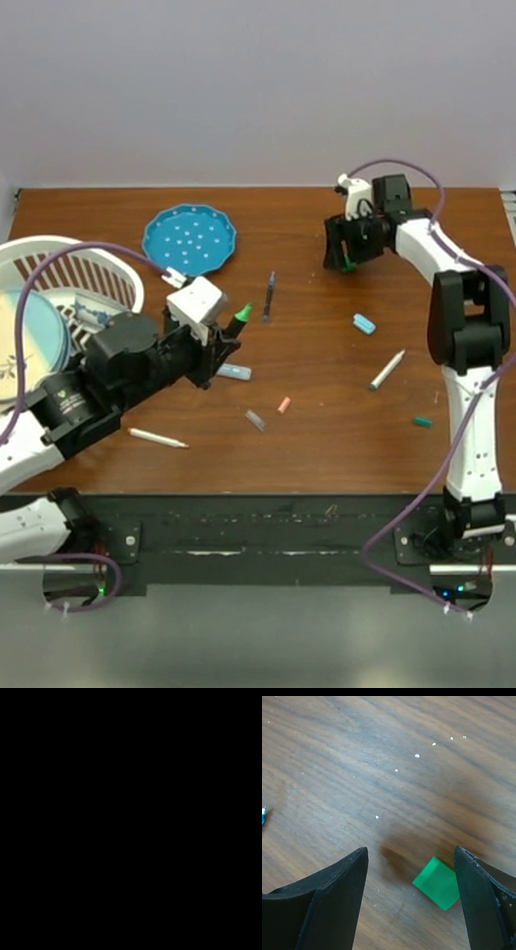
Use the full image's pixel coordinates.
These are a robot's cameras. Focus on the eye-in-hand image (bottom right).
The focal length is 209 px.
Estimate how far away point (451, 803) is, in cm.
14.7
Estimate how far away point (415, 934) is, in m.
0.166
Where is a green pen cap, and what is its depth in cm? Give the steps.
Location: (437, 882)
Endpoints: (429, 897), (452, 869)
Apparent size = √((452 - 429)² + (897 - 869)²) = 36 px
Actual size ≈ 2.8 cm
Distance from the camera = focal length × actual size / apparent size = 209 × 2.8 / 36 = 16.3 cm
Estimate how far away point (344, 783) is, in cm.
16.2
